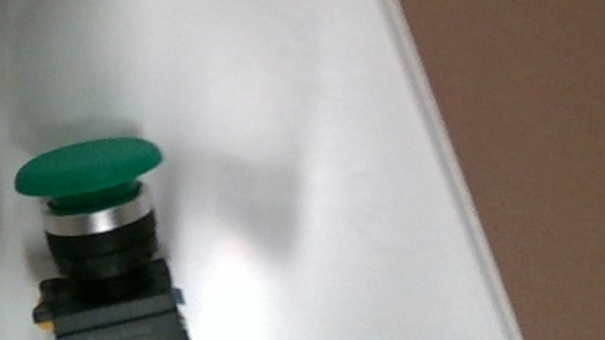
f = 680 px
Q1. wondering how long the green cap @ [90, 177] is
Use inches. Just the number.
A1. 1.7

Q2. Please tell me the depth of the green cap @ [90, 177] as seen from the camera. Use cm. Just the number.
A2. 20.9

